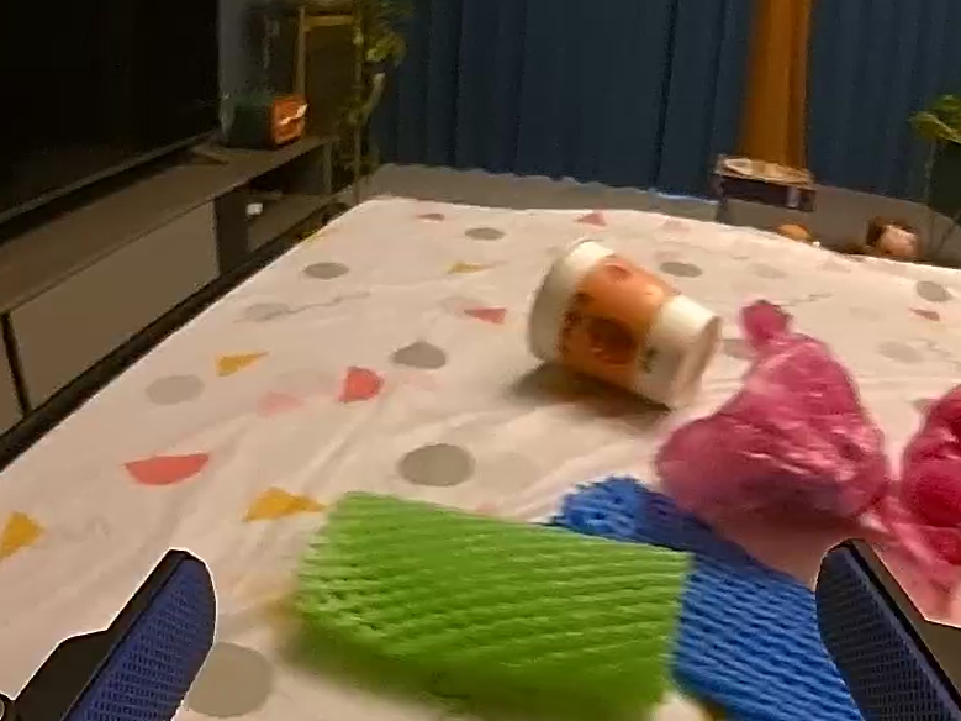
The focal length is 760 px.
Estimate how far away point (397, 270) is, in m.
0.542
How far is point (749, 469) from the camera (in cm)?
26.7
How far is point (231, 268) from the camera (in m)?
1.790
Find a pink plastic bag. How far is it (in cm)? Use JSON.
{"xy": [795, 447], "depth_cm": 26.5}
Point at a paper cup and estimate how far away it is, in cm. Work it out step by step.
Location: (610, 319)
Edges: (598, 378), (649, 273)
Size in the image = sqrt((649 - 598)**2 + (378 - 273)**2) = 117 px
True size ~ 5.9 cm
Distance from the camera = focal length * true size / size in the image = 760 * 5.9 / 117 = 38.3 cm
